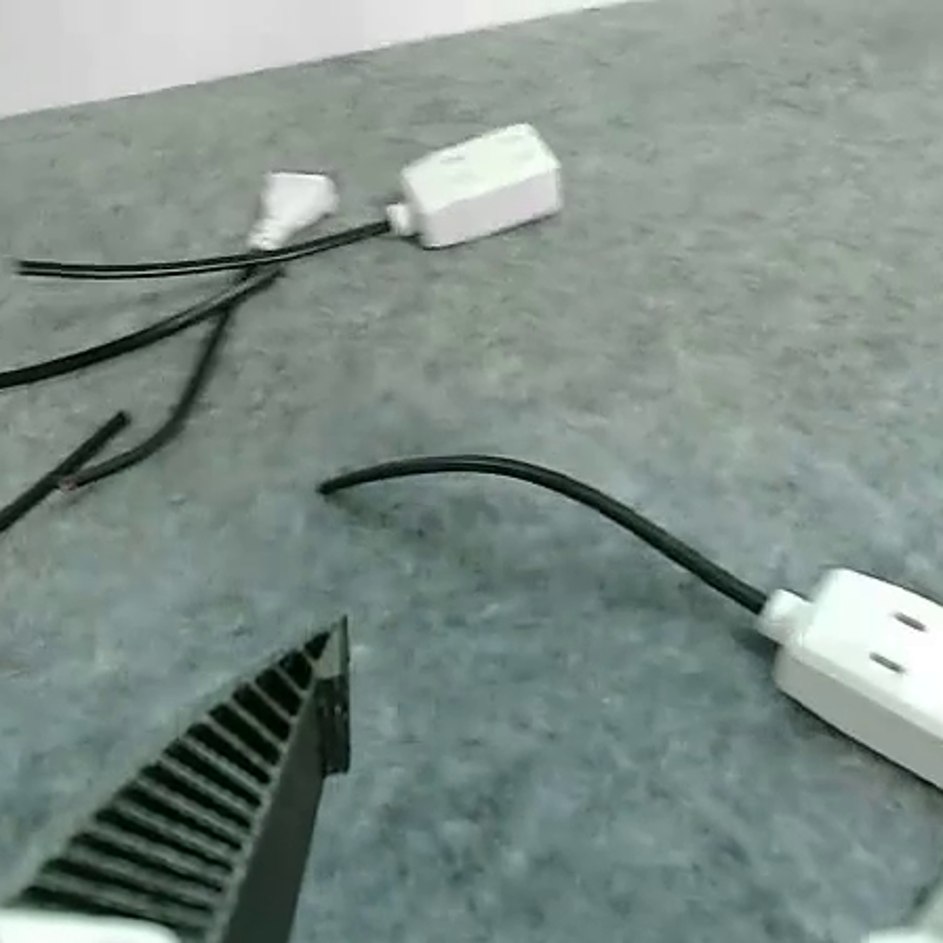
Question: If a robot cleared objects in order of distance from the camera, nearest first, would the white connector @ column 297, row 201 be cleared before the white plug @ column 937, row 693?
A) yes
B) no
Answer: B

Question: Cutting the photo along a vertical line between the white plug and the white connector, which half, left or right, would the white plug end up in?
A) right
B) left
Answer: A

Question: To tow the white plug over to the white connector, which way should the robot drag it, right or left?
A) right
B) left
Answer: B

